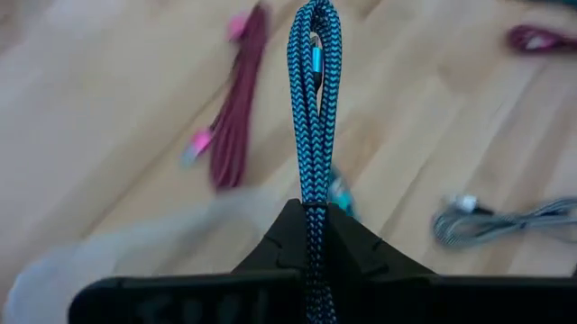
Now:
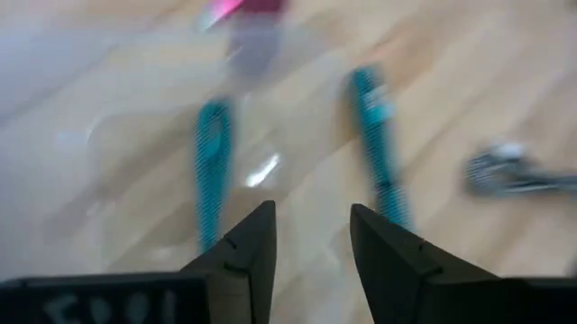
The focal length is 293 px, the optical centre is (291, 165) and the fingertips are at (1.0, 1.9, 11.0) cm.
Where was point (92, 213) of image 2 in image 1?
out of view
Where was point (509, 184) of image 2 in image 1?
[475, 232]
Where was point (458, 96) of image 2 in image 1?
[412, 164]
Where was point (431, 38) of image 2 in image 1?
[375, 124]
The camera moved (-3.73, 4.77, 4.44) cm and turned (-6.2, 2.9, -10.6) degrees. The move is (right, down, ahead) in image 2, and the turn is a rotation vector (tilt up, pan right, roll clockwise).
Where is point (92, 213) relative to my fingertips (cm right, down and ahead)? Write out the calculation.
Match in image 1: out of view, so can't triangulate
Estimated depth ~ 17.1 cm
Right of the camera = (x - centre x) * depth / focal length = (92 - 291) * 17.1 / 293 = -11.6 cm
Down from the camera = (y - centre y) * depth / focal length = (213 - 165) * 17.1 / 293 = 2.8 cm
From the fingertips = (right, down, depth) - fingertips = (-11.6, 2.8, 17.1) - (1.0, 1.9, 11.0) = (-12.6, 0.9, 6.1) cm
Between the fingers? no
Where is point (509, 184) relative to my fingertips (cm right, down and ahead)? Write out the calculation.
Match in image 1: (475, 232)
Lens distortion: small
With the camera's turn undone = (475, 232) rotated by (6.2, -2.9, 10.6) degrees = (439, 228)
Disparity in x = 439 - 509 = -70 px
Pixels from centre = 439 - 291 = 148 px
Depth = (focal length * move right - pixels from centre * move ahead) / disparity = (293 * (-3.73) - 148 * 4.44) / (-70) = (-1092.89 - 657.12) / (-70) = -1750.01 / (-70) = 25.0 cm
Right of the camera ~ 18.9 cm
Down from the camera ~ 1.6 cm
From the fingertips = (right, down, depth) - fingertips = (18.9, 1.6, 25.0) - (1.0, 1.9, 11.0) = (17.9, -0.3, 14.0) cm
Between the fingers? no
